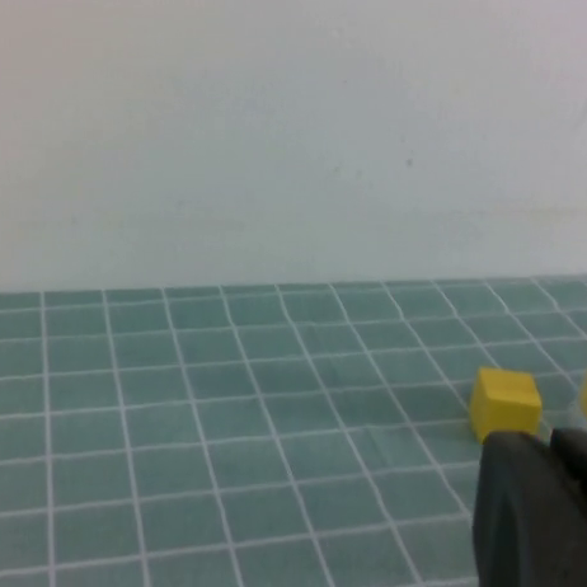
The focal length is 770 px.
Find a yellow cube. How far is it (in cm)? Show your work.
Position in the image: (506, 403)
Endpoints: (469, 404), (541, 404)
Apparent size = 541 - 469 = 72 px
Actual size ≈ 5.0 cm
Depth = focal length × actual size / apparent size = 770 × 5.0 / 72 = 53.5 cm
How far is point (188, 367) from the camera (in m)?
0.57
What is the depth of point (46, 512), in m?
0.44
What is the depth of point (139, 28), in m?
0.55
